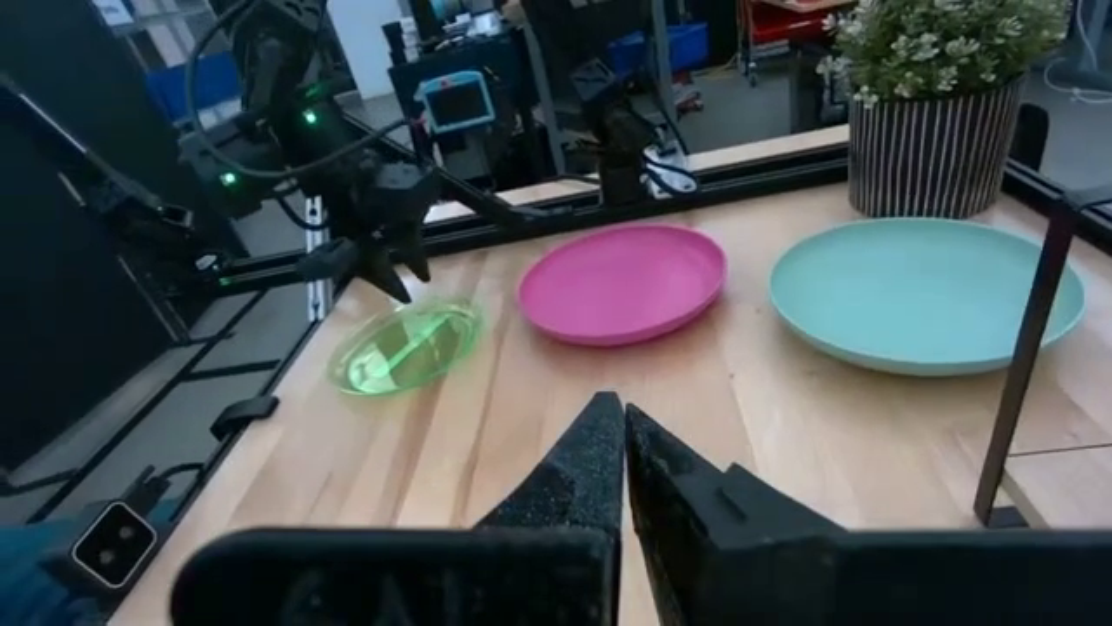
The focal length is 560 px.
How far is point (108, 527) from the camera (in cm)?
36.7
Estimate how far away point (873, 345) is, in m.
0.396
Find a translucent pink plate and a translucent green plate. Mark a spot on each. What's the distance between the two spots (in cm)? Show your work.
Translucent pink plate: pixel (631, 280), depth: about 54.5 cm
Translucent green plate: pixel (407, 346), depth: about 55.1 cm
Gap across the image: about 22.8 cm
Depth gap = 55.1 - 54.5 = 0.6 cm
Total distance = sqrt(gap across the image^2 + depth gap^2) = sqrt(22.8^2 + 0.6^2) = 22.8 cm
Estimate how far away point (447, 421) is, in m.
0.443
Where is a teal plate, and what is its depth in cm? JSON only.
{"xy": [897, 293], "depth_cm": 43.7}
